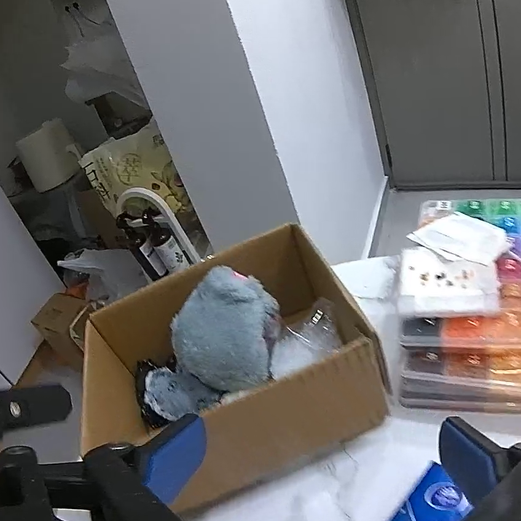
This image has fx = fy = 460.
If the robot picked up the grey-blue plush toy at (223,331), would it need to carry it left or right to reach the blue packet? Right
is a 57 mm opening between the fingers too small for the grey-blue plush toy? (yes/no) Yes
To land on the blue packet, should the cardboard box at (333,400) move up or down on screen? Down
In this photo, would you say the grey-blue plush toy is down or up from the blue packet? Up
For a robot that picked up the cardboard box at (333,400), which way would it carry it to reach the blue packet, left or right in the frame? Right
